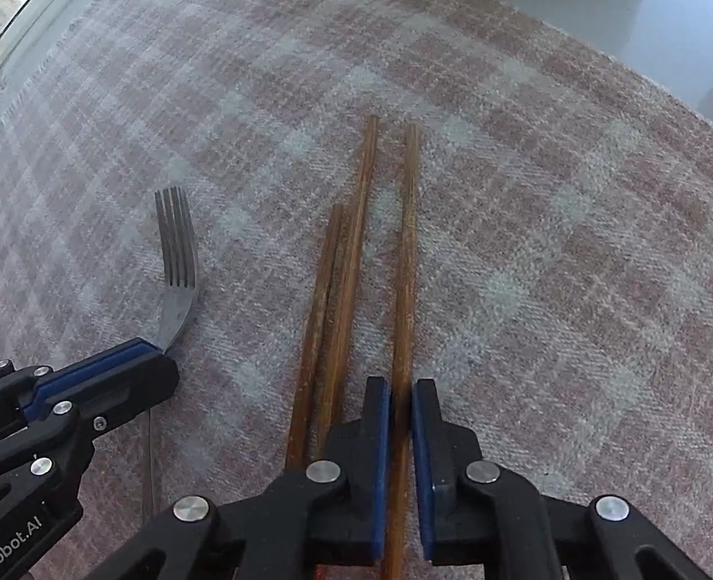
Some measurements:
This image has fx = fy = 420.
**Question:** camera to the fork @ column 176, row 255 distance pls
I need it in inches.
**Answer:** 6.4 in

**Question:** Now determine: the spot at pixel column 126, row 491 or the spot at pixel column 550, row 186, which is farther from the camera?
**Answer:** the spot at pixel column 126, row 491

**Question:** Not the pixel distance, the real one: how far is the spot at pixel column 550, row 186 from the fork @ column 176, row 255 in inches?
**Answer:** 5.7 in

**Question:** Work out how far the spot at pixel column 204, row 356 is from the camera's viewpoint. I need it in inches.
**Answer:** 5.9 in

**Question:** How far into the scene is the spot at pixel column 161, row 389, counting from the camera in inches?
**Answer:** 5.5 in

